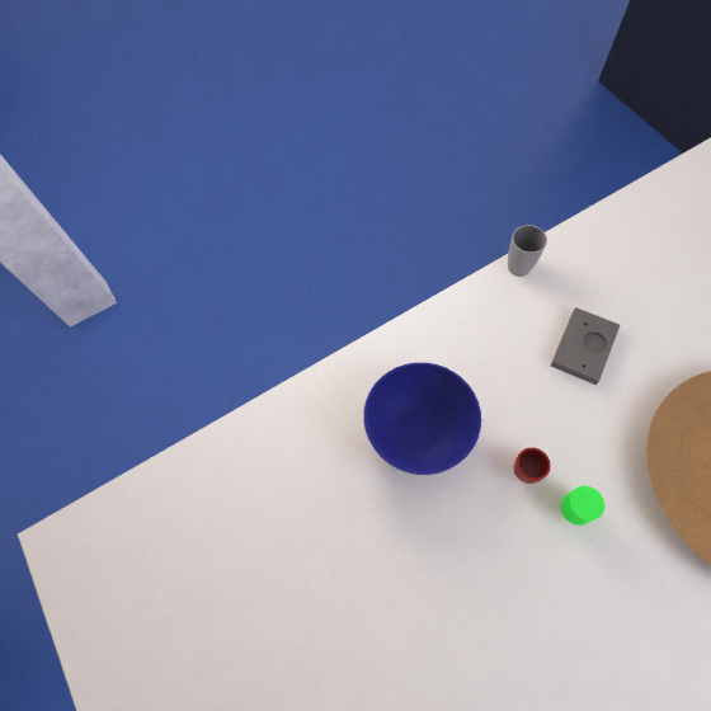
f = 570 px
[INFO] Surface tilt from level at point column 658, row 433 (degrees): 29°
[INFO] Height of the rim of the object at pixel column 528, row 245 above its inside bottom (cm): 6.5 centimetres
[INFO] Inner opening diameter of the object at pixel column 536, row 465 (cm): 3.5 centimetres
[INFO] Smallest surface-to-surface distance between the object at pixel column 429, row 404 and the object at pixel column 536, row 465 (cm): 5.7 centimetres
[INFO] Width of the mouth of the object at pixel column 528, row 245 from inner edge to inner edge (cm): 4.4 centimetres
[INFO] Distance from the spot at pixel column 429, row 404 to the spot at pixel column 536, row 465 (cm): 15.3 centimetres
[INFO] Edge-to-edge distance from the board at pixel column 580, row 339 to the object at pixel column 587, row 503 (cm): 14.9 centimetres
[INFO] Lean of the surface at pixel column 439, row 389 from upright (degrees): 35°
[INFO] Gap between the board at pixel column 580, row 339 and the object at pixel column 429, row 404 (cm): 13.6 centimetres
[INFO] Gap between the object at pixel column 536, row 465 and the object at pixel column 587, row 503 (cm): 3.2 centimetres
